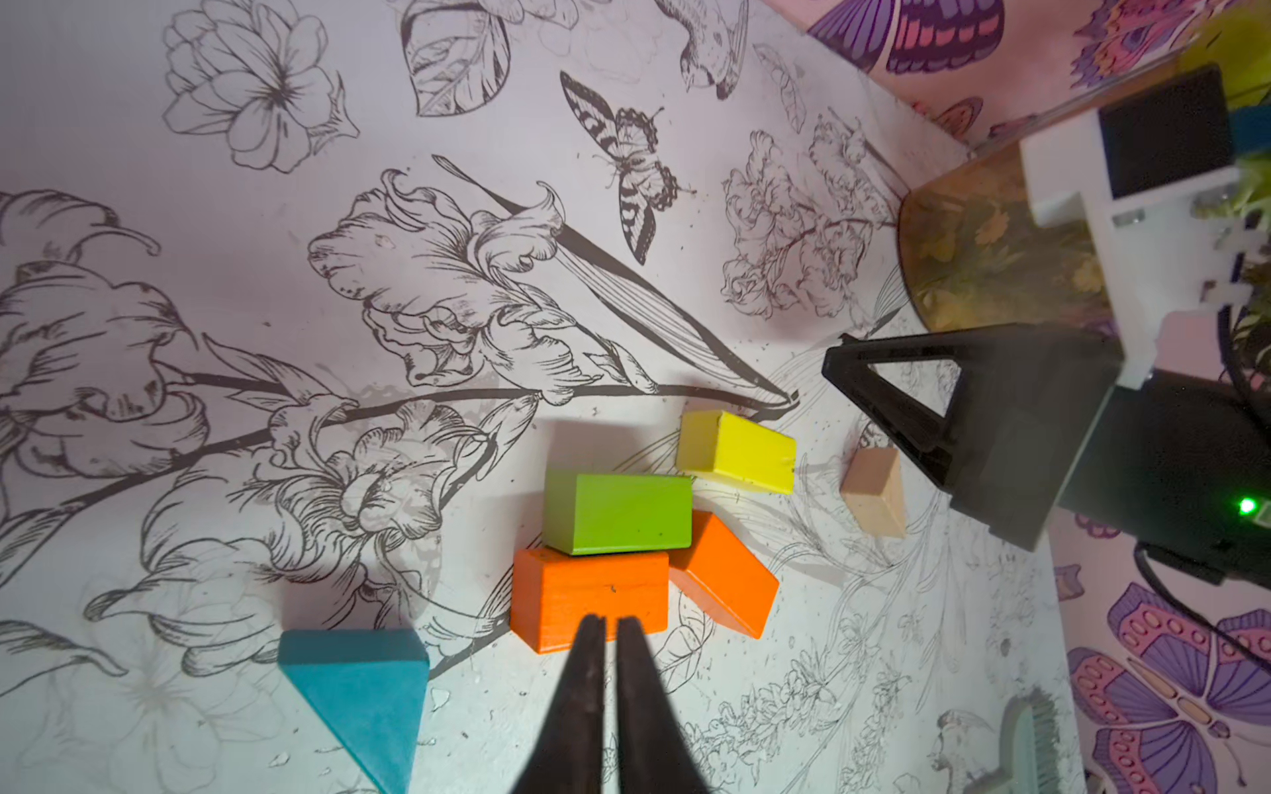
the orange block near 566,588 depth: 17 centimetres
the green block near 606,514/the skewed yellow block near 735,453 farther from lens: The skewed yellow block
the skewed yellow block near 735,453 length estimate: 7 centimetres
